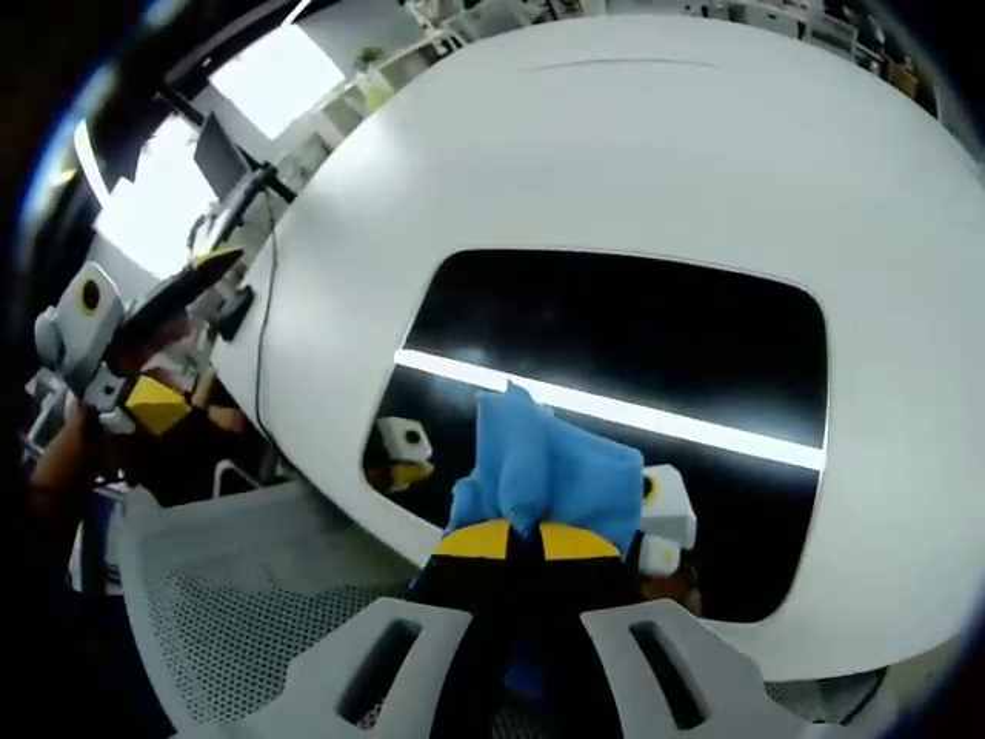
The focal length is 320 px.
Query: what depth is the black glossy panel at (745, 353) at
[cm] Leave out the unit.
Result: 11.6
